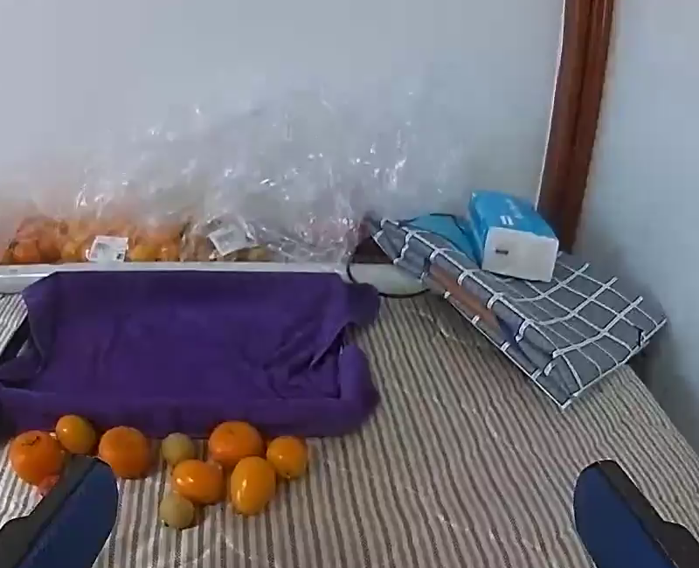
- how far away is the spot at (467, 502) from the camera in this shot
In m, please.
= 0.372
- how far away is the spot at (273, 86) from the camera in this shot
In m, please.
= 0.672
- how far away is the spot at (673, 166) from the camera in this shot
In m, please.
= 0.559
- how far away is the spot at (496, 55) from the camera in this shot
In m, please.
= 0.699
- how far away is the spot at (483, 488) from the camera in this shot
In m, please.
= 0.386
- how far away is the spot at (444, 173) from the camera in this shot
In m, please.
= 0.749
